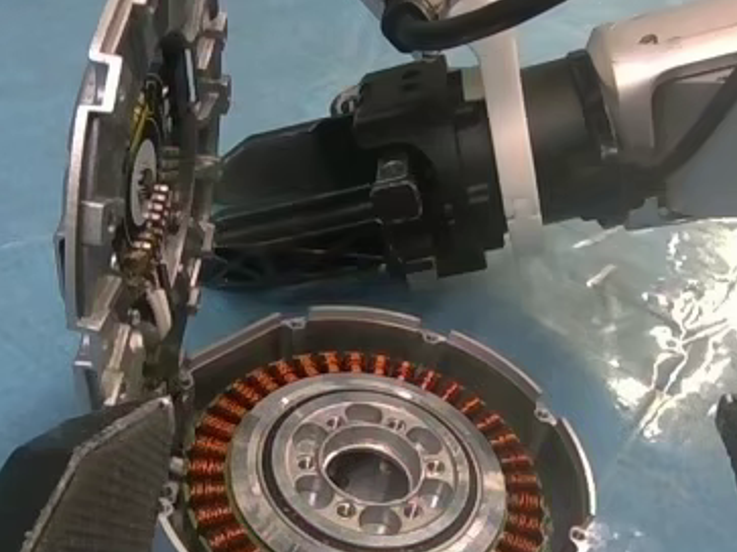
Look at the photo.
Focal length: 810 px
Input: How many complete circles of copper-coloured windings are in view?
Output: One
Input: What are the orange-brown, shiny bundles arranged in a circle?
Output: Copper wire coils
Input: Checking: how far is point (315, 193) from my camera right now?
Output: 0.239 metres.
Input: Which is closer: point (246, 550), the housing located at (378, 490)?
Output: Point (246, 550).
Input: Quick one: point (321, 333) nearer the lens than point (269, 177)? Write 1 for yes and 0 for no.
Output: 1
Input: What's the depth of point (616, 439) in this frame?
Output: 0.247 metres.
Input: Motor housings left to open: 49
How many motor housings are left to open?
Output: 49 motor housings
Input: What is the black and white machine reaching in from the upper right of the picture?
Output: A robot arm with a gripper
